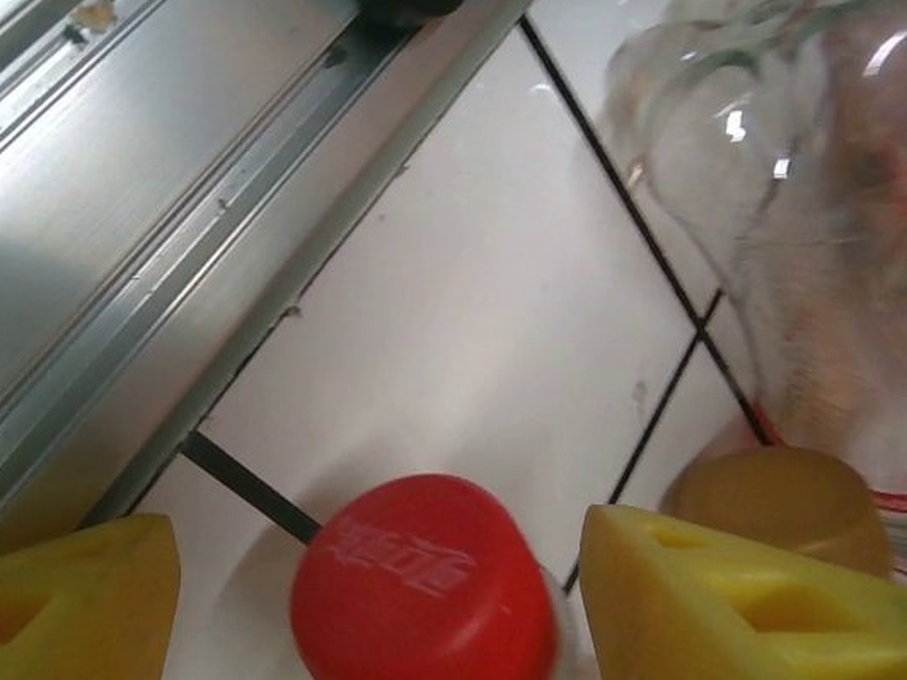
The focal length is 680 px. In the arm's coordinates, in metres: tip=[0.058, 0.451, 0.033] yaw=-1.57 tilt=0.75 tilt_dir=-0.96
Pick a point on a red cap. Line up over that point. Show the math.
Red cap: at (420, 599)
Going straight down, the gripper lands at: (375, 543)
Offset right in the picture ~ -0.007 m (measured parallel to the ground, though from here the point appears right of the landing spot)
Offset up in the picture ~ 0.001 m
Picture right, in the arm's axes = (cos(yaw), sin(yaw)) = (cos(-1.57), sin(-1.57)) = (0.001, -1.000)
Picture up, in the arm's axes = (-sin(yaw), cos(yaw)) = (1.000, 0.001)
Move = offset right * picture right + offset up * picture up = -0.007 * (0.001, -1.000) + 0.001 * (1.000, 0.001) = (0.001, 0.007) m
Target = tip + move = (0.058, 0.451) + (0.001, 0.007) = (0.059, 0.458) m
Distance to move = sqrt(0.001**2 + 0.007**2) = 0.007 m
Lined up before the move (within 0.02 m)? 0.007 < 0.02, so yes
